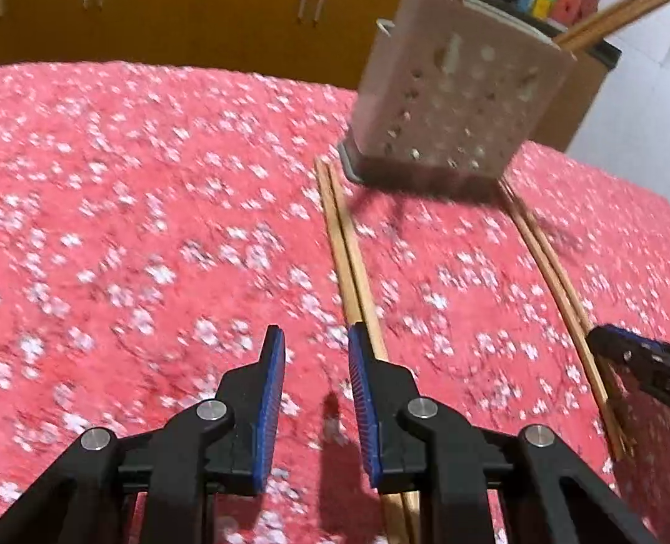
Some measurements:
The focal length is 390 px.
What's the z-distance of the spot at (262, 10) from the camera (centimeters)?
Answer:
I'd say 106.3 cm.
Depth-wise, how much farther is the spot at (284, 18) than the spot at (252, 158) (centimeters)?
Answer:
About 84.6 cm further away.
Quick one: the spot at (510, 463) or the spot at (253, 39), which is farther out from the camera?
Answer:
The spot at (253, 39), I'd say.
